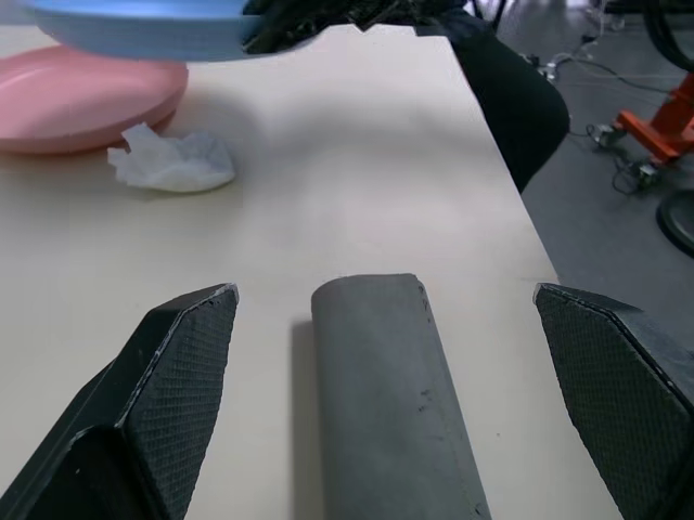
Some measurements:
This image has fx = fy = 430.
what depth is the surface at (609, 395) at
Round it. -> The camera is 7 centimeters from the surface at (609, 395).
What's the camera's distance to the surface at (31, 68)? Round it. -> I'd estimate 41 centimeters.
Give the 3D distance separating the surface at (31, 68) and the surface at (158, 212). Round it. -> The distance is about 27 centimeters.
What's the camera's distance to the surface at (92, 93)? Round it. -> Its depth is about 40 centimeters.
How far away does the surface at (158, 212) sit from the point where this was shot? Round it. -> Maybe 29 centimeters.
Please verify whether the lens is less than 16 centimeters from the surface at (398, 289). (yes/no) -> No
